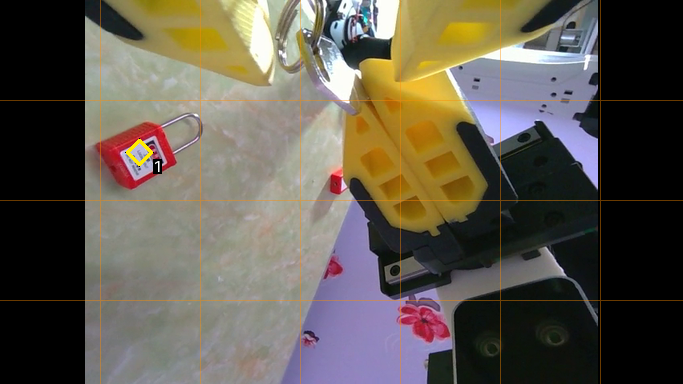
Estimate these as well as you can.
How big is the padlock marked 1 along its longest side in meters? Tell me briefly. Along its longest axis, the padlock marked 1 measures 0.094 m.
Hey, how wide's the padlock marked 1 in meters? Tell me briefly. Edge to edge, the padlock marked 1 spans 0.041 m.
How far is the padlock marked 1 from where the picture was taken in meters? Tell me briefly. The camera sees the padlock marked 1 at a depth of 0.247 m.
